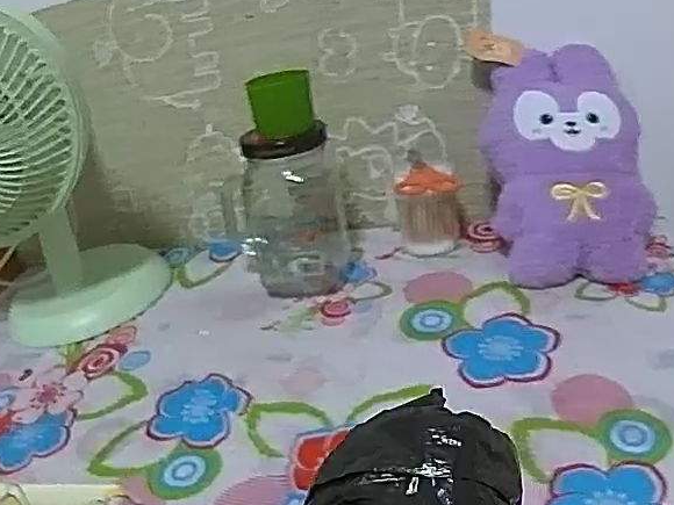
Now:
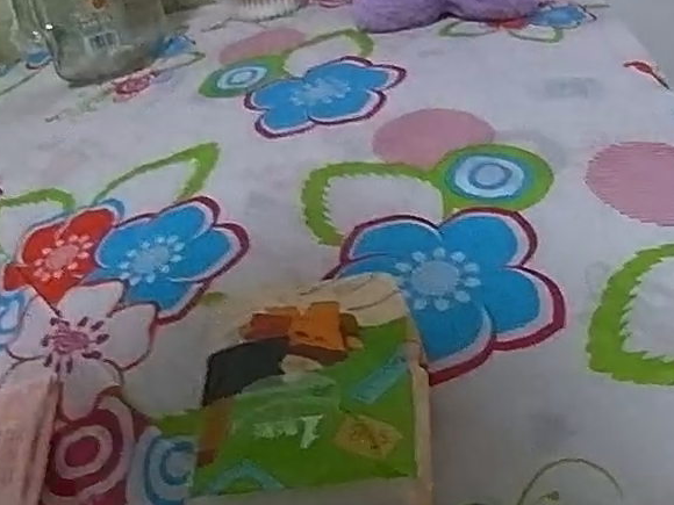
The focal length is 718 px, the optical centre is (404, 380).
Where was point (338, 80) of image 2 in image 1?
[511, 338]
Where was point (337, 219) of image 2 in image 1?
[541, 464]
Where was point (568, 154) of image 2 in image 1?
out of view
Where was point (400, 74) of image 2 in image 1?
[556, 337]
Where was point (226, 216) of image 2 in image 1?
hidden
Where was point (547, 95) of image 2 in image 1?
[662, 366]
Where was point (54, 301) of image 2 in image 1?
hidden
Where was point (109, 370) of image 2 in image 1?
out of view
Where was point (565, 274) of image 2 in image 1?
out of view
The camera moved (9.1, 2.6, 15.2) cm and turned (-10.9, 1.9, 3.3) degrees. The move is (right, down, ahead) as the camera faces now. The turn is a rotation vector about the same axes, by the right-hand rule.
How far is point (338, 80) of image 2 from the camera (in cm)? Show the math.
In image 1: (511, 338)
Lens distortion: too large to triangulate
Depth ≈ 35.5 cm
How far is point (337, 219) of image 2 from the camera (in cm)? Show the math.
In image 1: (541, 464)
Lens distortion: small
Corrected for the turn = (541, 464) rotated by (10.9, -1.9, -3.3) degrees = (517, 320)
Disparity in x = 517 - 337 = 180 px
Pixels from centre = 517 - 404 = 113 px
Depth = (focal length * move right - pixels from centre * move ahead) / disparity = (718 * 9.1 - 113 * 15.2) / 180 = (6533.8 - 1717.6) / 180 = 4816.2 / 180 = 26.8 cm
